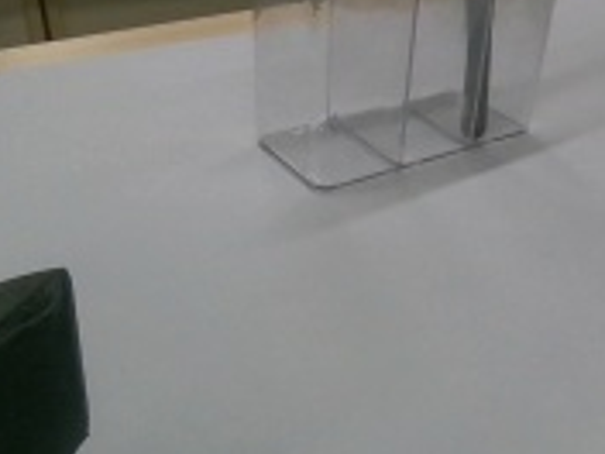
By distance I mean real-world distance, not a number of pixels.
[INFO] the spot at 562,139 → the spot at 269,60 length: 15.0 cm.
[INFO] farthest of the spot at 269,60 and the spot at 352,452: The spot at 269,60.
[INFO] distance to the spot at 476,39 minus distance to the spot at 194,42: -14.4 cm.
